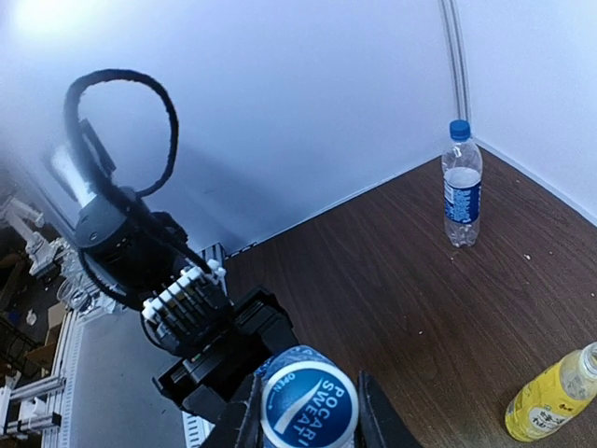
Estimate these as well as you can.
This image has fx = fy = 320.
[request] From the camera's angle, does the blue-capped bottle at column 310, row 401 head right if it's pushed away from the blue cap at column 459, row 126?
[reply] no
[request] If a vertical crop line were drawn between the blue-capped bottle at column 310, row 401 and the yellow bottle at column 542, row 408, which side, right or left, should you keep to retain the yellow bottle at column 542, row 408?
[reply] right
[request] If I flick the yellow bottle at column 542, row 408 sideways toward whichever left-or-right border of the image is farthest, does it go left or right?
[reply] left
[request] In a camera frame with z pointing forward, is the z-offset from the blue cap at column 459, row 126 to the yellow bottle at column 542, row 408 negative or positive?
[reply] negative
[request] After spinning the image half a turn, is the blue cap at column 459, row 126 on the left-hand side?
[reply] yes
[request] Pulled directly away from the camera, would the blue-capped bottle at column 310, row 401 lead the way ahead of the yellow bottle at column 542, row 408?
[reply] no
